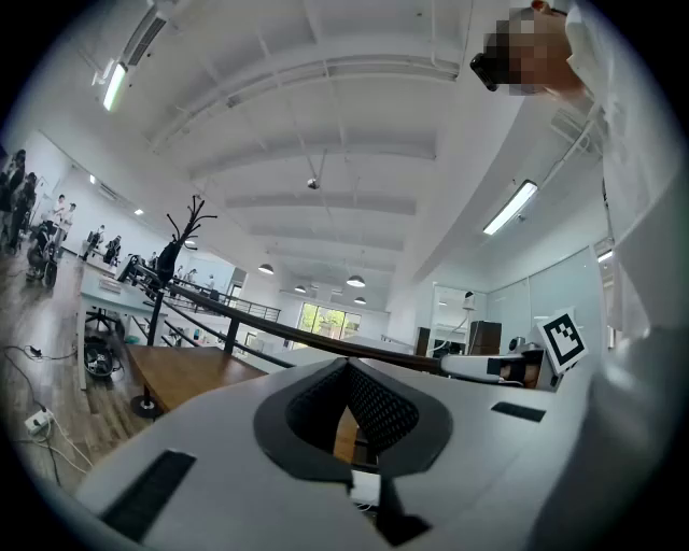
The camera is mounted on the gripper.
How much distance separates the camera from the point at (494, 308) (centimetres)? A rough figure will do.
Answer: Around 280 cm
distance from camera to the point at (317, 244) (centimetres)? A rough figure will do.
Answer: Around 551 cm
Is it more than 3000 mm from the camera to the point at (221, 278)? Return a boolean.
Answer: True
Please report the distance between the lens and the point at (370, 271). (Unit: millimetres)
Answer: Around 6370 mm
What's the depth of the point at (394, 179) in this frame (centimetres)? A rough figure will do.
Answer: Around 277 cm
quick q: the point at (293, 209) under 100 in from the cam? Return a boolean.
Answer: False
